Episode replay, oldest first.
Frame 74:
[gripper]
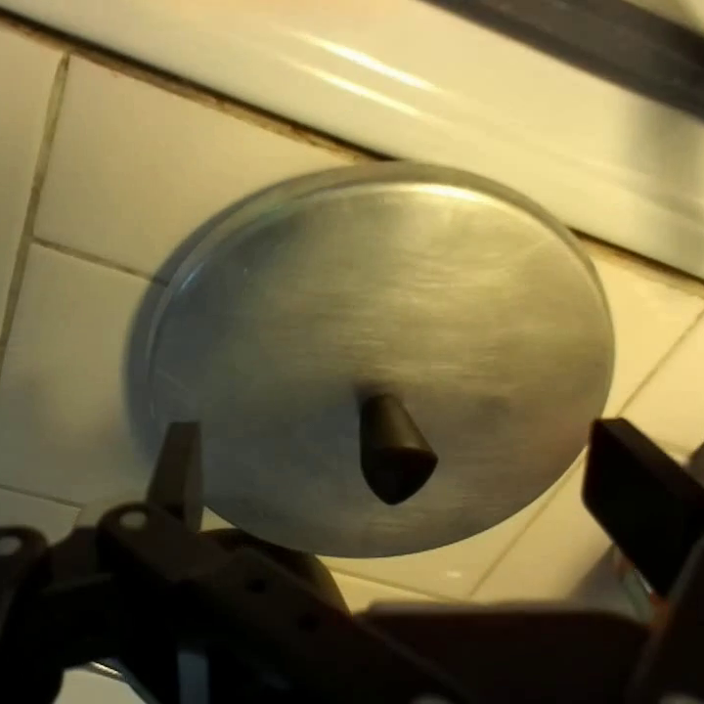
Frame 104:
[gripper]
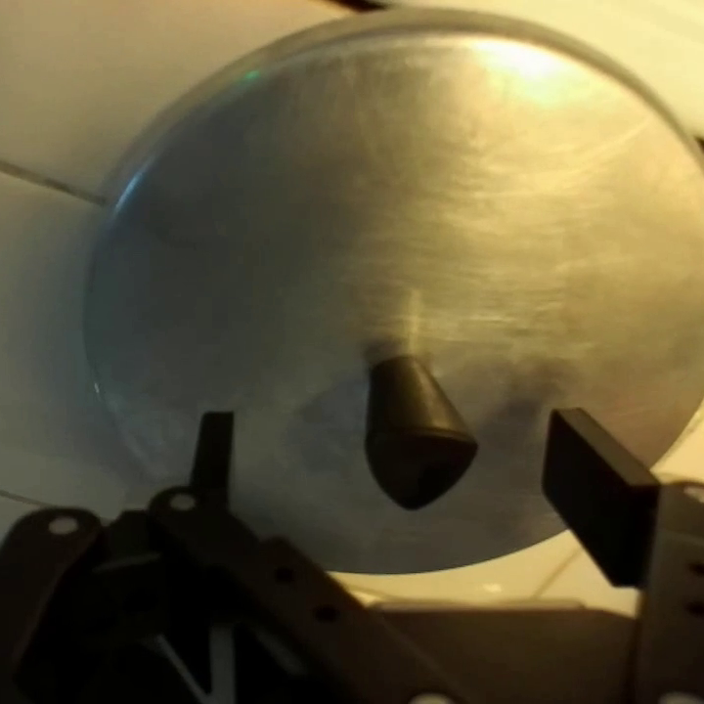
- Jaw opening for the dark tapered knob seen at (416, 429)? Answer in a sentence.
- The breadth of the dark tapered knob seen at (416, 429) is about 0.8 inches.
